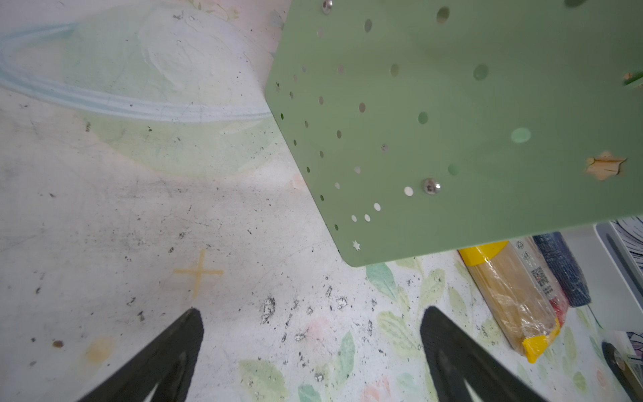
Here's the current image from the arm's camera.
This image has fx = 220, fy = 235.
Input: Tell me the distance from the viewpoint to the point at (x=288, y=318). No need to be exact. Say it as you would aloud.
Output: Nineteen centimetres
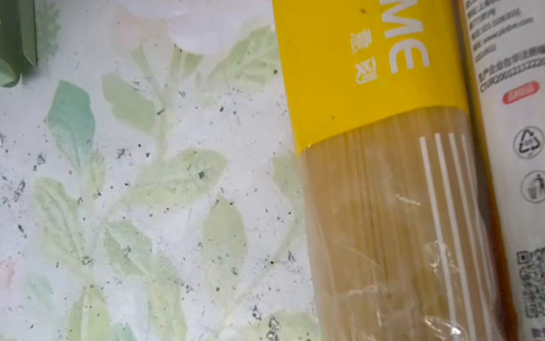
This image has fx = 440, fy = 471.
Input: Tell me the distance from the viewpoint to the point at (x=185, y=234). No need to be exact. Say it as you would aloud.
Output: Twenty-three centimetres
